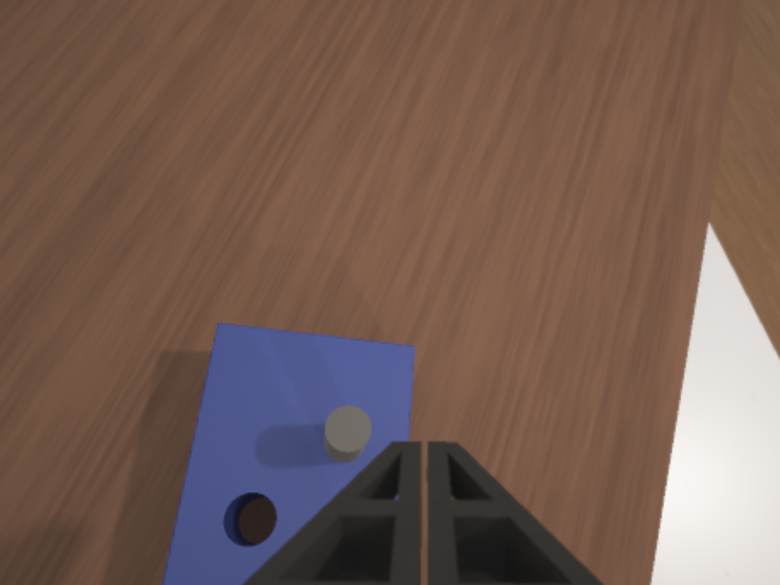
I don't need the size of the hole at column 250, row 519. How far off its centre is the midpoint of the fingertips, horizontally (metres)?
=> 0.03 meters
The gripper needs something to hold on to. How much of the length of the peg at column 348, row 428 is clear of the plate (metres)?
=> 0.02 meters
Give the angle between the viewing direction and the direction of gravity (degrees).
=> 25°
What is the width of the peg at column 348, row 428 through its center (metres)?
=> 0.01 meters
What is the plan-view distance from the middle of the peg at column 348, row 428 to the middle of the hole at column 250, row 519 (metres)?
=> 0.03 meters
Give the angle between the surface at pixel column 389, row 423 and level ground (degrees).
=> 0°
